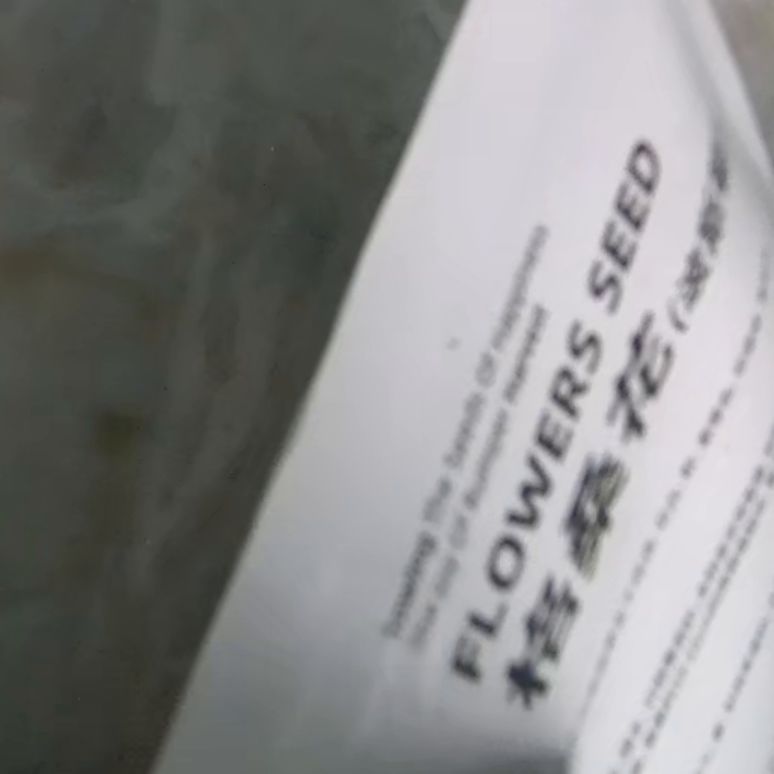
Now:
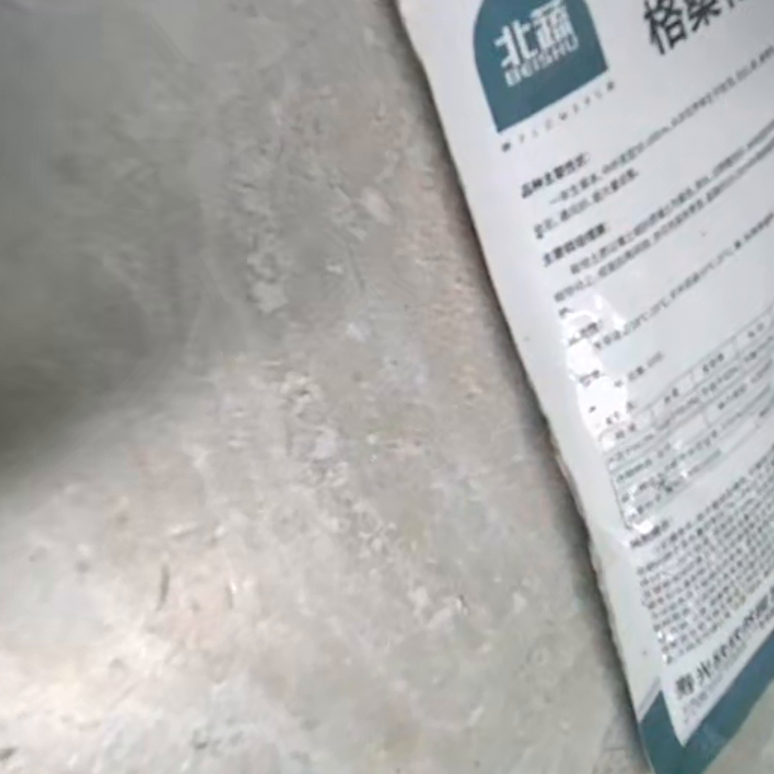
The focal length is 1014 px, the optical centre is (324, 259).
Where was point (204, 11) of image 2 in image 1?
out of view
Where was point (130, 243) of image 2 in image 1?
hidden
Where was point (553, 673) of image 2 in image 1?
out of view
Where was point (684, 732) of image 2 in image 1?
out of view
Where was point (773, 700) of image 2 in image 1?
out of view
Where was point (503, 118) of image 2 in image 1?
out of view
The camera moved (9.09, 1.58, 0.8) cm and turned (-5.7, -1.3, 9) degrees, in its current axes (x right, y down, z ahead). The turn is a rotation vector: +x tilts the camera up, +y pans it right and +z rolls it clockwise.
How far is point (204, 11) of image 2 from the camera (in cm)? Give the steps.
Same point in image 1: out of view, so can't triangulate
Depth by eye ≈ 14.5 cm
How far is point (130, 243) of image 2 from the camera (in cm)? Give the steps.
Same point in image 1: hidden, so can't triangulate
Depth by eye ≈ 14.1 cm
